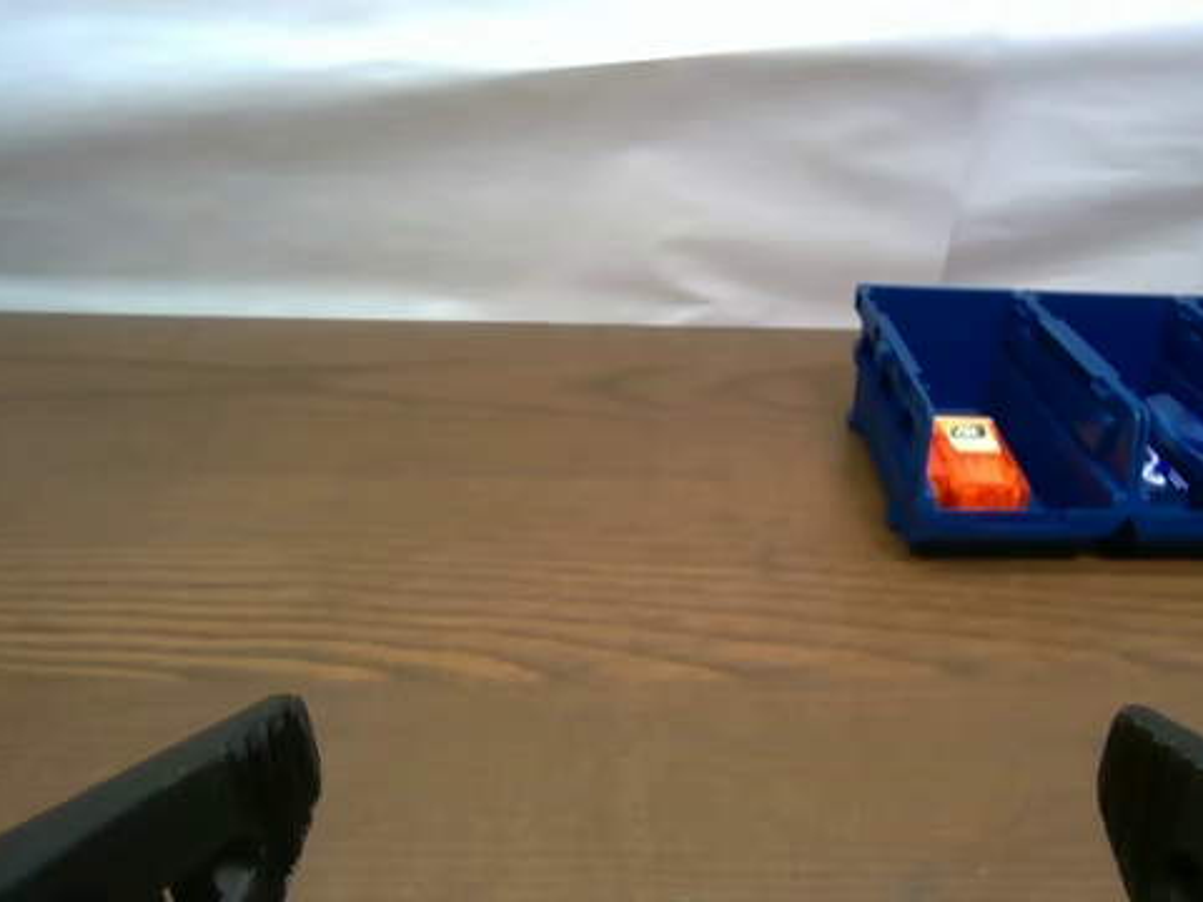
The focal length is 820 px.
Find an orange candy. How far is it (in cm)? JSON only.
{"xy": [973, 464], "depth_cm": 40.1}
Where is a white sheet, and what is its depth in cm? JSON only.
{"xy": [535, 174], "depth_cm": 56.5}
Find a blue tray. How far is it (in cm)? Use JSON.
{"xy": [913, 477], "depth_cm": 38.6}
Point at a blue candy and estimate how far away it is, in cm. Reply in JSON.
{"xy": [1191, 452], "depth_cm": 41.2}
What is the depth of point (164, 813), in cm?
7.6
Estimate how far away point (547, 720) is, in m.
0.309
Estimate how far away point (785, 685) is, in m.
0.328
